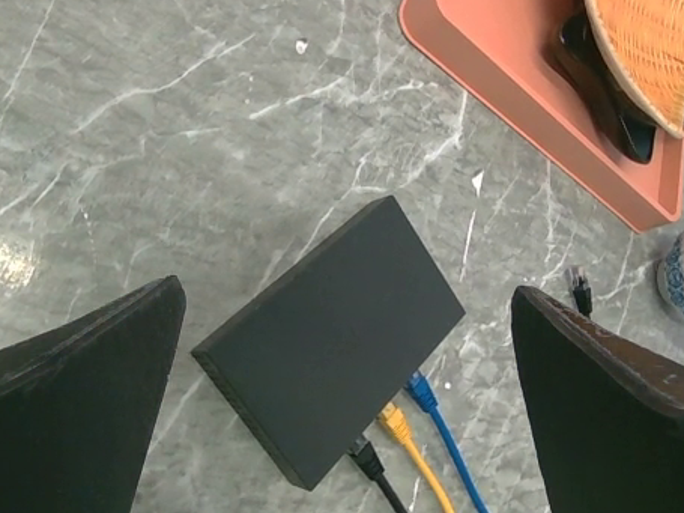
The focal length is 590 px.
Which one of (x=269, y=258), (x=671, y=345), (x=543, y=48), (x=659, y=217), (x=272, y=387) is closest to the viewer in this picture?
(x=272, y=387)

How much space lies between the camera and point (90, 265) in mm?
307

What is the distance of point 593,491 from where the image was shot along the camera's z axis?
95mm

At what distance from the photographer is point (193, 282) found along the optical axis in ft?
1.10

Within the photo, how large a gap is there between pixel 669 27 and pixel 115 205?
530 mm

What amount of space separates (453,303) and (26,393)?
33.9 cm

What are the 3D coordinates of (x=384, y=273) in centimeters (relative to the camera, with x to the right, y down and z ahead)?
(2.7, 1.0, 37.4)

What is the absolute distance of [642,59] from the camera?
0.52 metres

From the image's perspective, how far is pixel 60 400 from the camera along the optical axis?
0.312ft

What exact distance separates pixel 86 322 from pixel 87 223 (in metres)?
0.21

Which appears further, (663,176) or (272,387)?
(663,176)

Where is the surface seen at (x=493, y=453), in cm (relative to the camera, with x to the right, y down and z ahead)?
(11.3, 14.6, 43.9)

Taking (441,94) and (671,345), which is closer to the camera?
(441,94)

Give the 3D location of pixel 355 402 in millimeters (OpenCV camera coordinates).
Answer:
(8, 85, 351)

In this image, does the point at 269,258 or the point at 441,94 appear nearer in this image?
the point at 269,258

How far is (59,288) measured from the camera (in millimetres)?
298

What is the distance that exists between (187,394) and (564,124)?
36.4cm

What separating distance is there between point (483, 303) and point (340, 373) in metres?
0.16

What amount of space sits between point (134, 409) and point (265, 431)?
206 millimetres

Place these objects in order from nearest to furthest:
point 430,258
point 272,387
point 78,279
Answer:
point 78,279, point 272,387, point 430,258

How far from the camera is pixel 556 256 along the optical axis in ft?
1.67

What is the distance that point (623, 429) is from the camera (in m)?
0.08

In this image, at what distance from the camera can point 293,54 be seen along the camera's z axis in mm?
390
